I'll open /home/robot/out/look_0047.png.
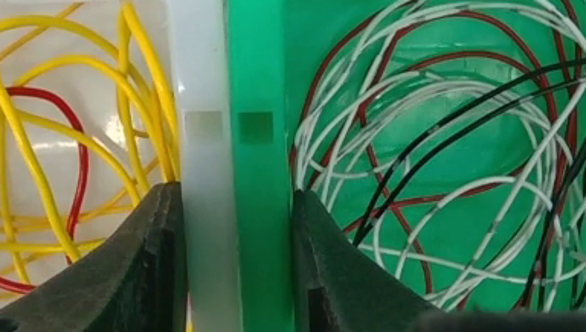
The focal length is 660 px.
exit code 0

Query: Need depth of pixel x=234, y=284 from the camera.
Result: about 13.7 cm
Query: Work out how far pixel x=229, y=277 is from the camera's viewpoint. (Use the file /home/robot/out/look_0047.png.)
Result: about 13.6 cm
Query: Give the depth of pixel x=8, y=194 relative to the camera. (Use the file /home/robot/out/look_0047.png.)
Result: about 21.7 cm
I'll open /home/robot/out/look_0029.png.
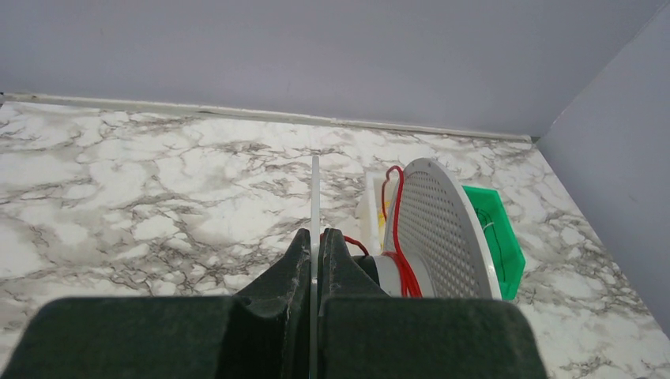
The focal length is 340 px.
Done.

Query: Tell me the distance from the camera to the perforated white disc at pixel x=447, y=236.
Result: about 15.9 cm
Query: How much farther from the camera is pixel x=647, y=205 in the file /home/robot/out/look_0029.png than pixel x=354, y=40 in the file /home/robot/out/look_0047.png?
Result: 46.1 cm
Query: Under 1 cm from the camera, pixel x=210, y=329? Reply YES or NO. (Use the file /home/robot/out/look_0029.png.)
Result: NO
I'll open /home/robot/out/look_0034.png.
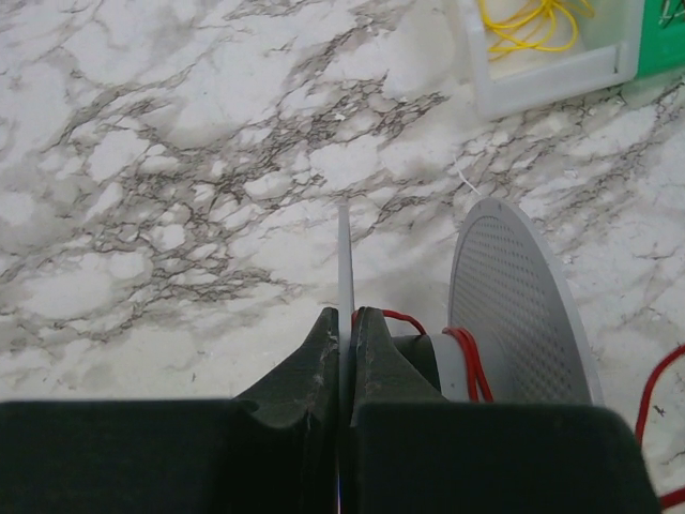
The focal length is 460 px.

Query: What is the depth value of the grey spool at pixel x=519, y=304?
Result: about 16.3 cm
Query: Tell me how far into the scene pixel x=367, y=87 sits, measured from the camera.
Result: about 39.5 cm
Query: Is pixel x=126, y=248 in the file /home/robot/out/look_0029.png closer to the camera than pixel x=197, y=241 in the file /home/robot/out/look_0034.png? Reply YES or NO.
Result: NO
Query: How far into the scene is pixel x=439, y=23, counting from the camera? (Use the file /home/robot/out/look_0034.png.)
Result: about 39.5 cm
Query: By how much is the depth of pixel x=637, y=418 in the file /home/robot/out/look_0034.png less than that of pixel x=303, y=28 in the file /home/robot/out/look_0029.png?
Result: 27.5 cm
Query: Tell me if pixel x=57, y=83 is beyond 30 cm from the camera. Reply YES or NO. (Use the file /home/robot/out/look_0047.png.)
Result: NO
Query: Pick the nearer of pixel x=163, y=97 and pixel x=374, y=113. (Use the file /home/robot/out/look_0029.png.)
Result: pixel x=163, y=97
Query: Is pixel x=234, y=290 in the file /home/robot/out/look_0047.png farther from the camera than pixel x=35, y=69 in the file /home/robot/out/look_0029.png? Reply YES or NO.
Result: NO
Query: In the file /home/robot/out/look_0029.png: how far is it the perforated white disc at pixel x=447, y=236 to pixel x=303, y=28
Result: about 53.0 cm
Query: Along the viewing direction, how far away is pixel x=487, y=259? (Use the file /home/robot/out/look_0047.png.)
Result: about 22.1 cm
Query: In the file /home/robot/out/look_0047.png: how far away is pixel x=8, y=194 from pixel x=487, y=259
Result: about 15.9 cm
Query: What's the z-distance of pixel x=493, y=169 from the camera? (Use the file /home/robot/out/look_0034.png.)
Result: about 36.0 cm
